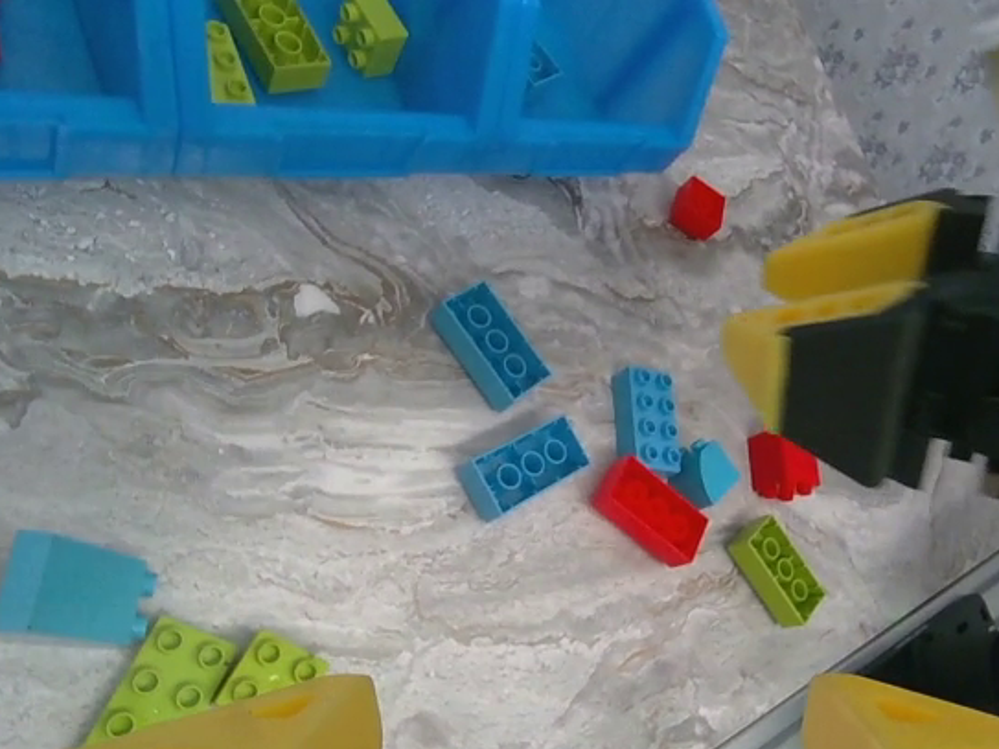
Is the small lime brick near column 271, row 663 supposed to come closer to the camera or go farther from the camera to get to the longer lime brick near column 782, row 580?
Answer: farther
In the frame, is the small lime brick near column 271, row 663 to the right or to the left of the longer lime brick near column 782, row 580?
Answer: left
